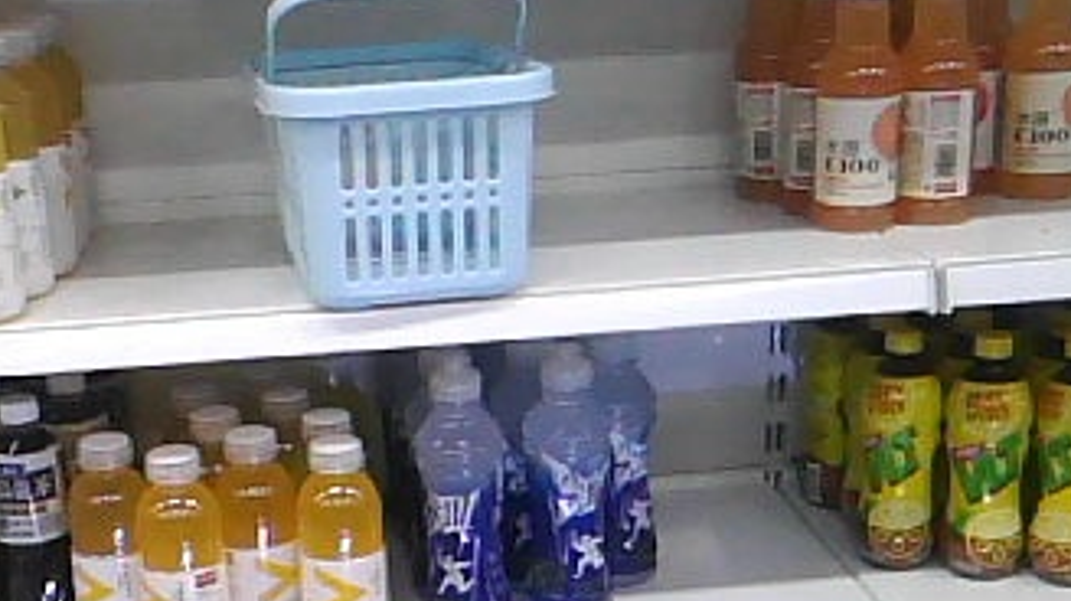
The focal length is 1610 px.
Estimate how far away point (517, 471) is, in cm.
127.7
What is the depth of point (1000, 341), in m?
1.285
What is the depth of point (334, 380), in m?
1.357
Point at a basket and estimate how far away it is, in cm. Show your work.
Position in the image: (403, 142)
Opposite edges: (275, 147), (529, 131)
Span in pixels = sqrt((529 - 275)^2 + (147 - 131)^2) = 255 px
Physical span ≈ 16.9 cm
Depth = focal length * physical span / span in pixels = 1610 * 16.9 / 255 = 106.7 cm
